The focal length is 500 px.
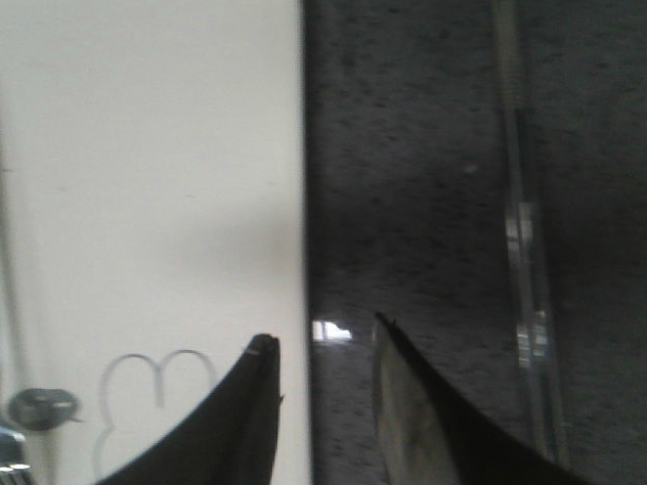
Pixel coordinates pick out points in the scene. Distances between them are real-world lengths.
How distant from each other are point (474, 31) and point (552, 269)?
0.308 feet

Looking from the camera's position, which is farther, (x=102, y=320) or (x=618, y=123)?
(x=102, y=320)

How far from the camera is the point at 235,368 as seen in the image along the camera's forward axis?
0.096 m

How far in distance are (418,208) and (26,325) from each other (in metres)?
0.166

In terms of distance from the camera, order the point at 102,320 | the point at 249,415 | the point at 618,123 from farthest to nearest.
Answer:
the point at 102,320, the point at 618,123, the point at 249,415

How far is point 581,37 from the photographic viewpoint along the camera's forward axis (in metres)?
0.184

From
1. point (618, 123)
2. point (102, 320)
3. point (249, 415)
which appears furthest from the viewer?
point (102, 320)

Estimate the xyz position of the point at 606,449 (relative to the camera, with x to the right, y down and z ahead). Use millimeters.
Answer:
(109, 80, 199)

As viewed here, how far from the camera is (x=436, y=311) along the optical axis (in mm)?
198

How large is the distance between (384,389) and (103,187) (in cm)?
14.9

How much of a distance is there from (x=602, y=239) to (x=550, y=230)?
0.019 meters

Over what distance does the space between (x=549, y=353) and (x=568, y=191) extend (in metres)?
0.062

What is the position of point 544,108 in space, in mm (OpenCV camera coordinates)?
(82, -49, 188)

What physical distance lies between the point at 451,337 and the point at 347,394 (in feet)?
0.155

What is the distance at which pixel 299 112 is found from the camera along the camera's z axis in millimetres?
192

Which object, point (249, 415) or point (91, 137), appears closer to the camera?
point (249, 415)

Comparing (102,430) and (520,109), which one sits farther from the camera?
(102,430)

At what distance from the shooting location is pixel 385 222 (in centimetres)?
19.6

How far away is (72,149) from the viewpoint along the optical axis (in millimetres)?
200

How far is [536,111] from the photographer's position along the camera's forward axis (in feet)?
0.616

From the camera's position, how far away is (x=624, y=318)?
0.632ft

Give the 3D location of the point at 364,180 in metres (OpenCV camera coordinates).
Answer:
(0.016, -0.024, 0.195)

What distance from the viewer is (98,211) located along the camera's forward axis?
0.202 metres
